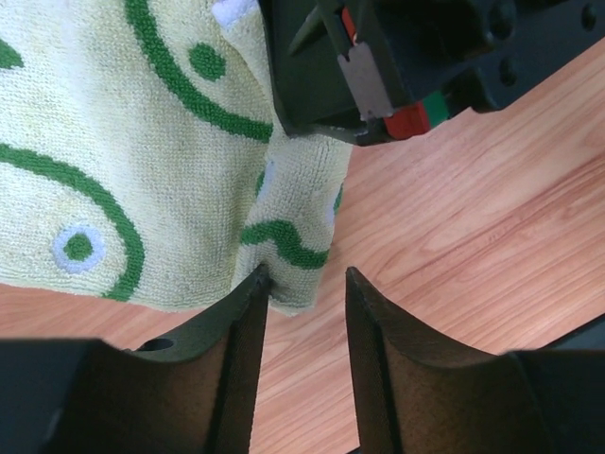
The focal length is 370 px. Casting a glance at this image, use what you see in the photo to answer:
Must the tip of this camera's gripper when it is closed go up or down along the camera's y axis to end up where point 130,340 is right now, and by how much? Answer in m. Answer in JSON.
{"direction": "down", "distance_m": 0.032}

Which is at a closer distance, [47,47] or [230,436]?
[230,436]

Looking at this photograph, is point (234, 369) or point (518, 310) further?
point (518, 310)

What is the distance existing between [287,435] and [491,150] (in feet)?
0.547

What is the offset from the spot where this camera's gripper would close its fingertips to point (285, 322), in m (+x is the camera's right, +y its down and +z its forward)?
(-0.010, 0.022, 0.021)

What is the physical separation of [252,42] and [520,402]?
0.113 metres

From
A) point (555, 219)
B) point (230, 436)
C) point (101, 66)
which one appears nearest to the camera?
point (230, 436)

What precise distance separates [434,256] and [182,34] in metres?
0.129

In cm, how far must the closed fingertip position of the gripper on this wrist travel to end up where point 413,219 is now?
5.2

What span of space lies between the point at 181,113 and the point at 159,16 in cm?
3.0

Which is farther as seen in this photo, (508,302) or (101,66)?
(508,302)

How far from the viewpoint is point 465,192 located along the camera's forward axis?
152 mm

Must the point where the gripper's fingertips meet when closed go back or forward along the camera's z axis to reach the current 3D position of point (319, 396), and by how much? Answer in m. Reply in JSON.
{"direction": "forward", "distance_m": 0.033}

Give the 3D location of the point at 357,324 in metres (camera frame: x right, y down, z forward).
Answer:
(0.015, 0.029, 0.113)

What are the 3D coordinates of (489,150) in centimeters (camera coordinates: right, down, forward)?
(7.2, -3.2, 14.7)

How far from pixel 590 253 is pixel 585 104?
63mm

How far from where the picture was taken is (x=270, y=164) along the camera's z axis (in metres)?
0.135

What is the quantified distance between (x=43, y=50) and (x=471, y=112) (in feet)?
0.512

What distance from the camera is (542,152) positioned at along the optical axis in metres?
0.147

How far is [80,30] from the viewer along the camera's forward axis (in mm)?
118

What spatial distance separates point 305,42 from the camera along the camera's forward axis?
0.085 m

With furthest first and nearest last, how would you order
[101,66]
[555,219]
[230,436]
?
[555,219] > [101,66] > [230,436]

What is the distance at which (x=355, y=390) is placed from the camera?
0.382 ft

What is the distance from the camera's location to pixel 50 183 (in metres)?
0.139

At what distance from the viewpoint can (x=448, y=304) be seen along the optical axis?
0.166m

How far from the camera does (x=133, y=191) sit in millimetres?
137

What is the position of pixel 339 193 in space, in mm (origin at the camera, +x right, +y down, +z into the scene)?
(12, -14, 141)
